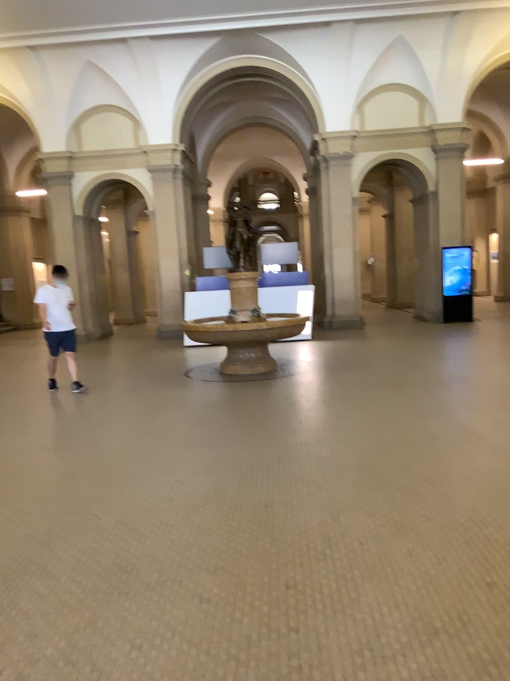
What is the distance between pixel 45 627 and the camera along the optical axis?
242 cm

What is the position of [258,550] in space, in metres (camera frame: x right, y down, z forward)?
(0.01, 1.11, 2.96)

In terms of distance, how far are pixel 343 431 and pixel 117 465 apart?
1.93 m

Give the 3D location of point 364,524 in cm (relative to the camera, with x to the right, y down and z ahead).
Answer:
(61, 105, 319)

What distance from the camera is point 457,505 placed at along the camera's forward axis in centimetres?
336

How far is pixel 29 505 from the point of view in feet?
12.3

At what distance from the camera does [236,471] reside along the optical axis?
4160 mm

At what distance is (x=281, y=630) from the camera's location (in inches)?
90.5

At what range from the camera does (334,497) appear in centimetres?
359

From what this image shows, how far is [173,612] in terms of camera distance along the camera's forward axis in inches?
97.0

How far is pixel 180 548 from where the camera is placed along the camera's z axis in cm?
304

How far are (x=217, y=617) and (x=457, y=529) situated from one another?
1419mm

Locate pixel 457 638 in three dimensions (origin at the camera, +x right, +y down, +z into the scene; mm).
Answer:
(780, 1164, 2197)

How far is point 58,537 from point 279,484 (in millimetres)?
1438

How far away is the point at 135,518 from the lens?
3443mm
